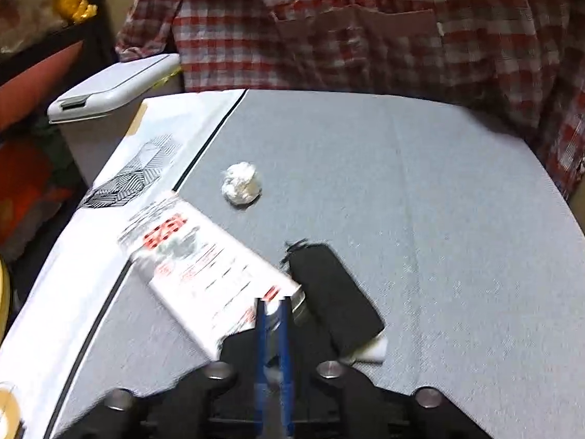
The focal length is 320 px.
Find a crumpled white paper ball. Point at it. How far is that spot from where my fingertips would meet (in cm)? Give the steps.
Where the fingertips would meet: pixel (272, 319), depth ≈ 12.9 cm
Crumpled white paper ball: pixel (241, 184), depth ≈ 23.5 cm
Ahead = object depth − fingertip depth = 23.5 − 12.9 = 10.6 cm
Right of the fingertips ≈ -2.3 cm
Down from the fingertips ≈ -7.1 cm
Total distance = √(ahead² + right² + down²) = √(10.6² + (-2.3)² + (-7.1)²) = 13.0 cm
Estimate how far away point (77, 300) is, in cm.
19.3
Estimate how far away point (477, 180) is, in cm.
25.4
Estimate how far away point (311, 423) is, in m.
0.068
